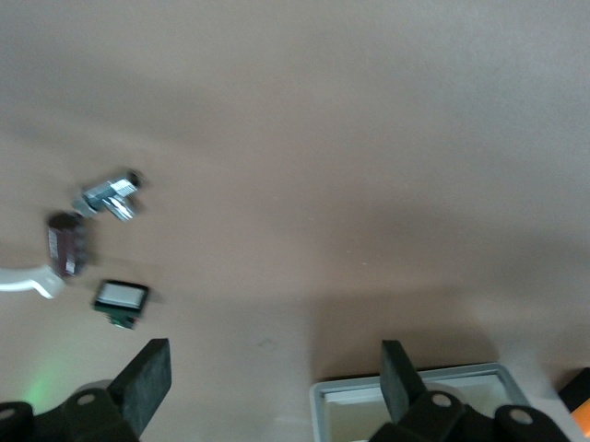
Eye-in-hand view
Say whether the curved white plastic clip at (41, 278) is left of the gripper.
Yes
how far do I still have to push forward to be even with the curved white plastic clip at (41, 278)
0.200 m
